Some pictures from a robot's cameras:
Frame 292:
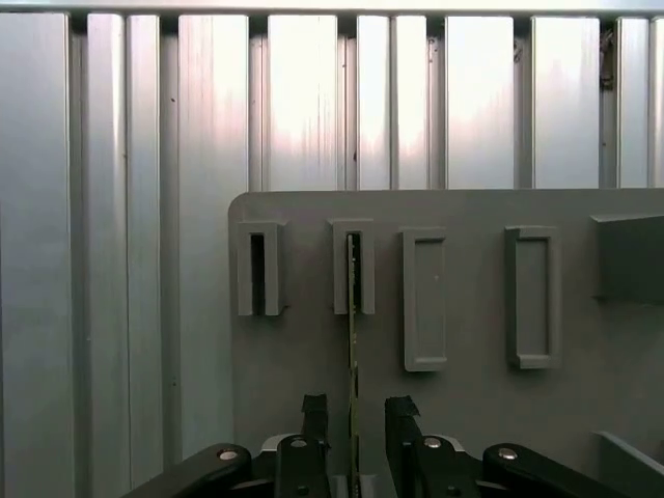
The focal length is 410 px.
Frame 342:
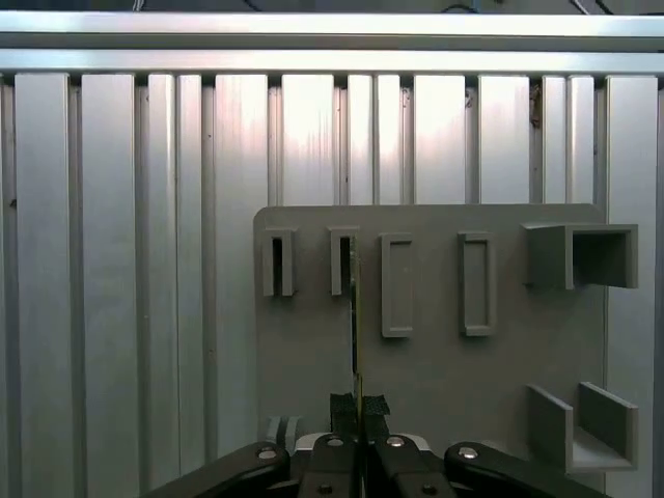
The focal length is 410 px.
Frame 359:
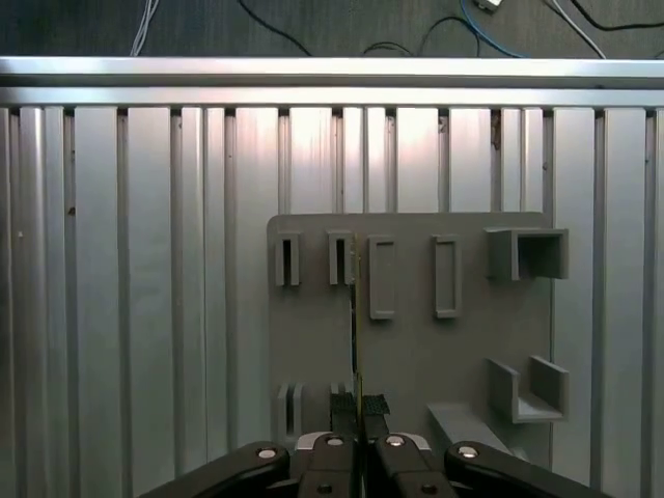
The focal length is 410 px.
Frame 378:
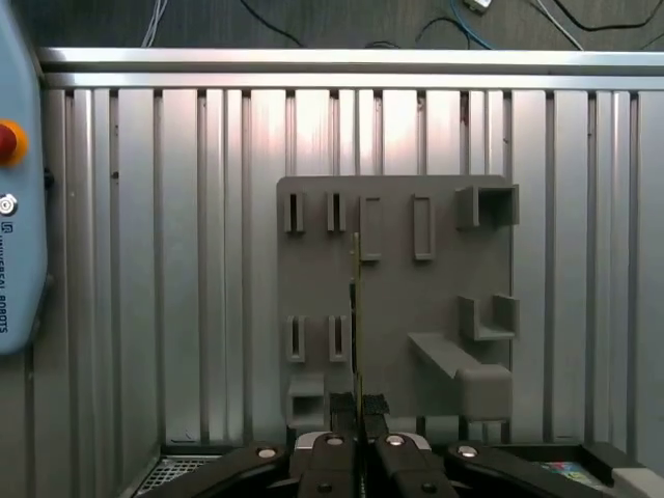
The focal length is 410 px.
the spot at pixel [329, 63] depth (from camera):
36.9 cm.
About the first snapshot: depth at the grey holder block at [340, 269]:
16.0 cm.
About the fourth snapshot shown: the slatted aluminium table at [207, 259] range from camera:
37.2 cm.
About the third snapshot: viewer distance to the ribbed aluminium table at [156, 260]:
30.4 cm.
